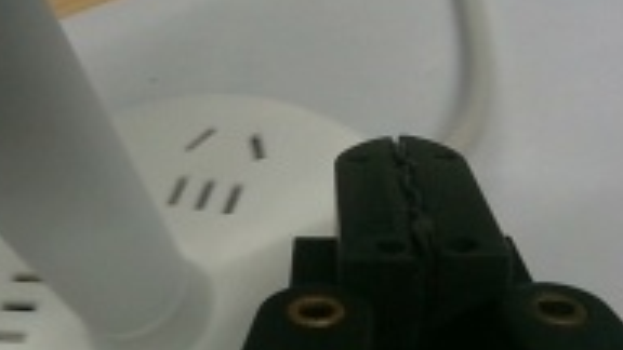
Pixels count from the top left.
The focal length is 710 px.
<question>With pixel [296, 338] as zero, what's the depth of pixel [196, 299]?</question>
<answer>6.2 cm</answer>
